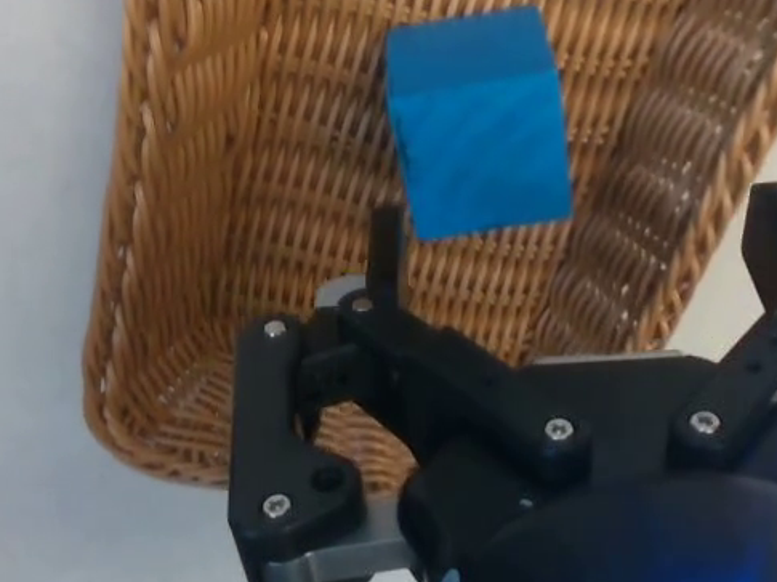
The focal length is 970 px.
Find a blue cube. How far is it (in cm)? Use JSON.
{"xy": [475, 95], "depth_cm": 27.3}
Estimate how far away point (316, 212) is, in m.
0.354
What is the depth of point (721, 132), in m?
0.295
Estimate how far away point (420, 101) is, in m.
0.273
